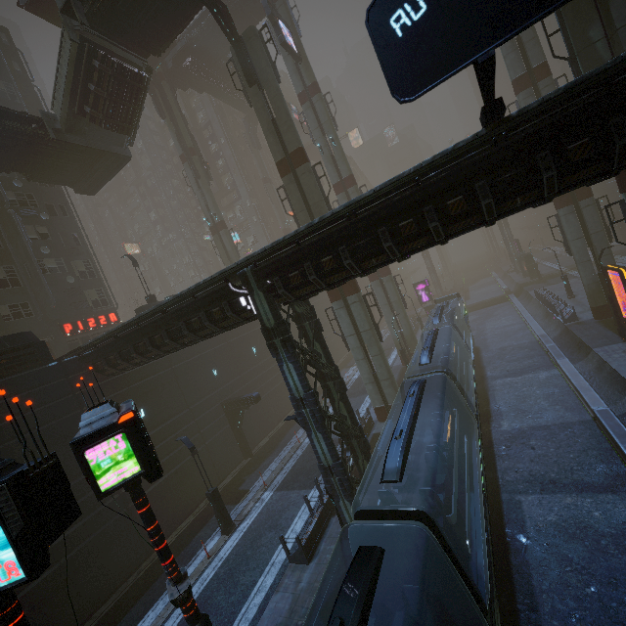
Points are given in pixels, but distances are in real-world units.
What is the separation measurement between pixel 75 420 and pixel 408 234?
61.6ft

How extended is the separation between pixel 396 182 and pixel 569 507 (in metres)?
13.8

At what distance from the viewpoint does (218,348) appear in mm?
26312

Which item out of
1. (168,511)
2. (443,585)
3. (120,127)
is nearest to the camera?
(443,585)

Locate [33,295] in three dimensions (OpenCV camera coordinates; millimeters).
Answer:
(-22960, -1407, 25734)

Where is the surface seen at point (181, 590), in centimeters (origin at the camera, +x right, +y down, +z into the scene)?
(-300, 632, 714)

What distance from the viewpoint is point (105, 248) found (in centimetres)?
7288

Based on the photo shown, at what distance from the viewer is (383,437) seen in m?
11.3

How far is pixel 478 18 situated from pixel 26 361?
21.9m

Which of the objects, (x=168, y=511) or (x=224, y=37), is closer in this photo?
(x=168, y=511)

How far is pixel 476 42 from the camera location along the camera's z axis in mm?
5520

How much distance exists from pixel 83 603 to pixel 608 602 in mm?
20836

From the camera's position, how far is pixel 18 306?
25.2 meters

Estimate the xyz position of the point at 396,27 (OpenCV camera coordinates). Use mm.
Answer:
(1595, -5437, 5969)

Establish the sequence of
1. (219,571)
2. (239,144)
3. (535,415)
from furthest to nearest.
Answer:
(239,144) > (535,415) > (219,571)

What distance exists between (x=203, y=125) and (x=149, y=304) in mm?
48311

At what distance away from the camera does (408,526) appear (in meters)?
6.84

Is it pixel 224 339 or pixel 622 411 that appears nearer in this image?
pixel 622 411

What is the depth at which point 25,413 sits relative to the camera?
15039 mm

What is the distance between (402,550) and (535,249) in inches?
3448

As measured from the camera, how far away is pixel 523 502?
13.0m

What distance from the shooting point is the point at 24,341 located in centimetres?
1625

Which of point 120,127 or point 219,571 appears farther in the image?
point 120,127
